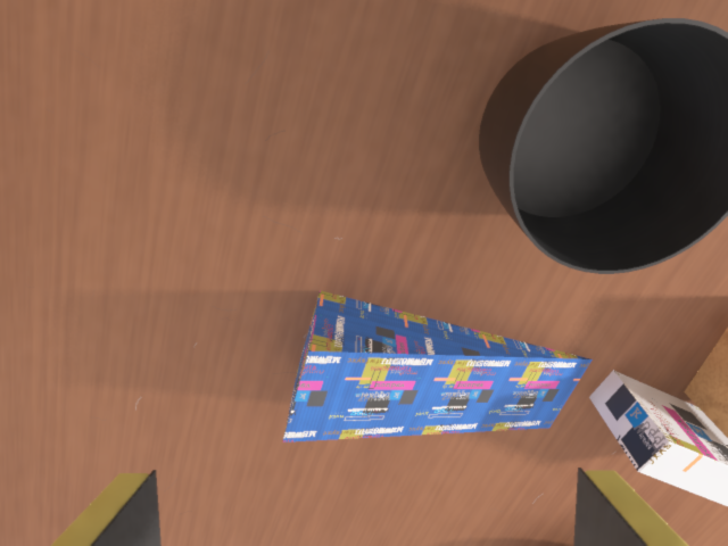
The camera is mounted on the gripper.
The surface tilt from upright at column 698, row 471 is 90 deg.
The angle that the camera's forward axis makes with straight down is 26 deg.
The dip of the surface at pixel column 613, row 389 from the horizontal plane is 90 deg.
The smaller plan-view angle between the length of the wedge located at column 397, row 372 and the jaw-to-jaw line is 17 deg.
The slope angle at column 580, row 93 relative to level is 0 deg.
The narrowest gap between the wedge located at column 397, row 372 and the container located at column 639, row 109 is 8cm.
